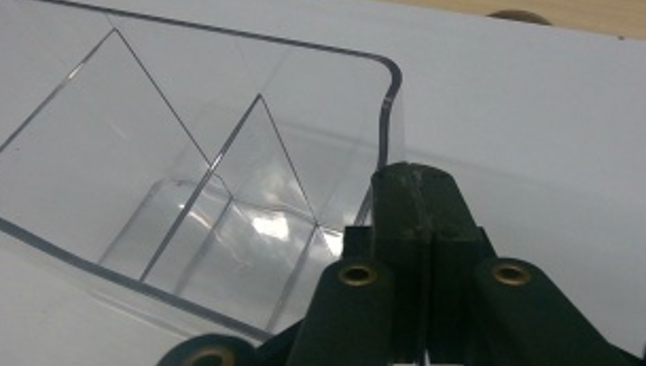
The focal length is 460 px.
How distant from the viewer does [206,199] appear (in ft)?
0.704

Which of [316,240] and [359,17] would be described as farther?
[359,17]

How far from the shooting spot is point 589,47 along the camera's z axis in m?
0.220

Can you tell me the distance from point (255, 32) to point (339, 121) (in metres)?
0.092

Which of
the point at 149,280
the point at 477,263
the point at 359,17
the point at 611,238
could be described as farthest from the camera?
the point at 359,17

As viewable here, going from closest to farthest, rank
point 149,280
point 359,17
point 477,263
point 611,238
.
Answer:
point 477,263 → point 611,238 → point 149,280 → point 359,17

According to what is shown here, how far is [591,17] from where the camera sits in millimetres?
263

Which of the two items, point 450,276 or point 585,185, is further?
point 585,185

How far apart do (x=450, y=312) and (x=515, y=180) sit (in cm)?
13.0

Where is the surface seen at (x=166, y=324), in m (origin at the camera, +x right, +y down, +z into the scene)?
(-0.060, 0.055, 0.187)

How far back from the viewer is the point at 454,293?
3.04 inches

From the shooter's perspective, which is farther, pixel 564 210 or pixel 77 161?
pixel 77 161

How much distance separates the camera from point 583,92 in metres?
0.208

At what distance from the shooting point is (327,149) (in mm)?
216

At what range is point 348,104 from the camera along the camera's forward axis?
0.230 m

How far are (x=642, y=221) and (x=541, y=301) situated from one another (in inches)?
5.68

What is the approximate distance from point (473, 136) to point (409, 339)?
0.480ft

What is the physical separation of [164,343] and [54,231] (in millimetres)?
84

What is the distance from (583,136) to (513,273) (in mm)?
156

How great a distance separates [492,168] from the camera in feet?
0.643

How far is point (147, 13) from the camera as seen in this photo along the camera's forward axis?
1.005 feet

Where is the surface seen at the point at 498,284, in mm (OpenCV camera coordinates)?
(26, 15, 67)

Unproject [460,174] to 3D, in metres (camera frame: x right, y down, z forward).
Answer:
(0.061, -0.004, 0.198)
